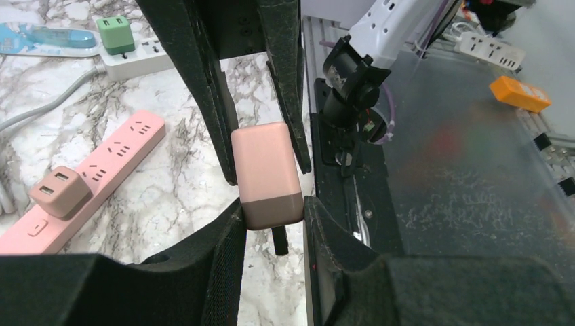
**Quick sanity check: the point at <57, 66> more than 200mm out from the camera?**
yes

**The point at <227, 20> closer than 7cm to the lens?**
no

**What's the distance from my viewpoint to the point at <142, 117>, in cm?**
41.0cm

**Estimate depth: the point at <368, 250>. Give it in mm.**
82mm

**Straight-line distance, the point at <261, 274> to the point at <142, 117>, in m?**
0.269m

